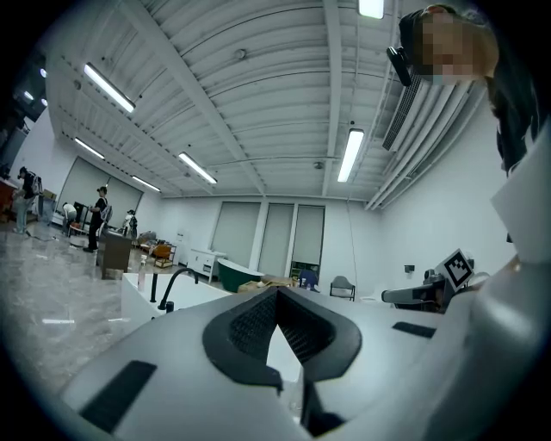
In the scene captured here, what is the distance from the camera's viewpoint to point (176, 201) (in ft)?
16.328

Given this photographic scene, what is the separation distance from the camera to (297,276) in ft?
10.810

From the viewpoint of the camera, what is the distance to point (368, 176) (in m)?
2.456

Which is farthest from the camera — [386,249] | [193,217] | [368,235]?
[193,217]

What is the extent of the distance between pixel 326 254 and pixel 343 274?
65.9 centimetres

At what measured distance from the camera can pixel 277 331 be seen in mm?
676

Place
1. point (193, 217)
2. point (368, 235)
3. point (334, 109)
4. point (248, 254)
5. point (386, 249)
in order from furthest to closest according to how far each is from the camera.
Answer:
point (193, 217) > point (248, 254) > point (368, 235) > point (386, 249) > point (334, 109)

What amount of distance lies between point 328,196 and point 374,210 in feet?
4.502

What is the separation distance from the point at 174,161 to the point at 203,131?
59.18 inches

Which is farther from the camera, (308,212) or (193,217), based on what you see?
(193,217)

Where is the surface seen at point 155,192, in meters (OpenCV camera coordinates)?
(-5.366, -1.308, 4.543)

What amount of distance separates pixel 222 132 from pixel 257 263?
3213 mm

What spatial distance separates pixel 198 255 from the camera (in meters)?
3.387

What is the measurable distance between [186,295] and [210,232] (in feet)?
11.599

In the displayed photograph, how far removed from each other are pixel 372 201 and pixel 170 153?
514.3 centimetres

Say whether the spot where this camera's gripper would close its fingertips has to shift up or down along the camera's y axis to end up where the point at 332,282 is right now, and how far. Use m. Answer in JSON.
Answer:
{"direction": "down", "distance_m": 1.325}

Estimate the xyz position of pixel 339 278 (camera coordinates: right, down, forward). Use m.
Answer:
(1.469, 1.303, 2.658)

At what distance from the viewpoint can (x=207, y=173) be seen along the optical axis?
2842mm

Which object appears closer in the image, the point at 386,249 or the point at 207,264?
the point at 386,249

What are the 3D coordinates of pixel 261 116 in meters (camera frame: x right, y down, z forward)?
(-0.213, -1.611, 1.673)

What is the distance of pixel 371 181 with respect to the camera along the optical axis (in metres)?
2.592

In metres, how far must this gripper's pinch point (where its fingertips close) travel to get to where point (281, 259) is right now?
3.535

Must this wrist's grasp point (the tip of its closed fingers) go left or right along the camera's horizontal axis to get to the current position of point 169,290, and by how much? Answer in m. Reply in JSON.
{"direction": "left", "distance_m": 0.642}

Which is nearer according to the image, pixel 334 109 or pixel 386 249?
pixel 334 109

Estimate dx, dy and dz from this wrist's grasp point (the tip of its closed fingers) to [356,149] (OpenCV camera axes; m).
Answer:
(1.166, -1.095, 1.444)

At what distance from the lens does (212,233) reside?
13.438ft

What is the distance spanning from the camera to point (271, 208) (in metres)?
4.017
